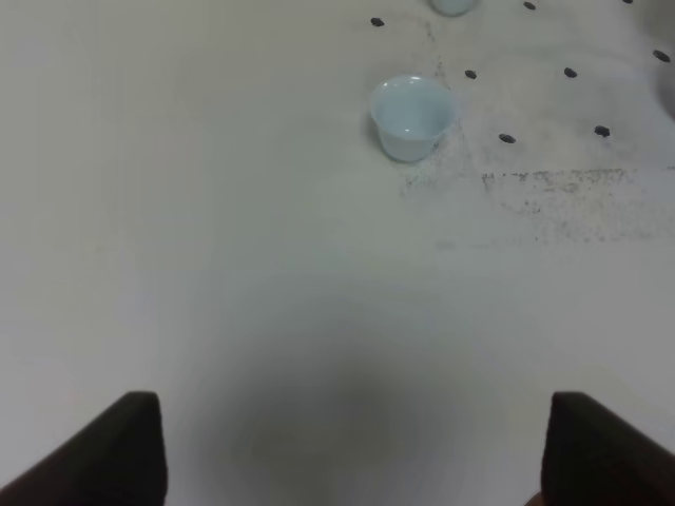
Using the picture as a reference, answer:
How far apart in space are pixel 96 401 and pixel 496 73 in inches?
14.47

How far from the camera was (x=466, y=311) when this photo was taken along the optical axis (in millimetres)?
387

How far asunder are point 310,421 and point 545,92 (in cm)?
30.8

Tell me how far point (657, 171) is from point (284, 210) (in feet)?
0.851

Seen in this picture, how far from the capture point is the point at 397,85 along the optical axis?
0.438m

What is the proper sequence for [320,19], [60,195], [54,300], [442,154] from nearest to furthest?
[54,300] < [60,195] < [442,154] < [320,19]

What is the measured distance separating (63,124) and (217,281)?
6.88 inches

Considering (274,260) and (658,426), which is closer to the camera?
(658,426)

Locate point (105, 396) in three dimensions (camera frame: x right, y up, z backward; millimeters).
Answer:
(-124, -80, -349)

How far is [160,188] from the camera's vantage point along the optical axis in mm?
431

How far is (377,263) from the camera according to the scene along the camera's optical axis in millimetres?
404

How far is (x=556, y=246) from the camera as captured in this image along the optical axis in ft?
1.355

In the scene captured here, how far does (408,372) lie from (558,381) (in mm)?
84

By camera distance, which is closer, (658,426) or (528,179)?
(658,426)

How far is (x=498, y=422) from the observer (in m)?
0.351

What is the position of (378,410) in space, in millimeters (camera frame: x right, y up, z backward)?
(23, -88, -352)

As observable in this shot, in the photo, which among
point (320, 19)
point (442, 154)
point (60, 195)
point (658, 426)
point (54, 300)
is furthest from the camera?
point (320, 19)

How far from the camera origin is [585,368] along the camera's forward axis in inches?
14.49

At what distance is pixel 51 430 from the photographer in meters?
0.337

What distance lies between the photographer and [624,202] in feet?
1.420

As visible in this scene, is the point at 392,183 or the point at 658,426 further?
the point at 392,183

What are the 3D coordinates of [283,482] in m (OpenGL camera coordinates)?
(-0.027, -0.119, -0.329)

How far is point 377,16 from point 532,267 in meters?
0.259
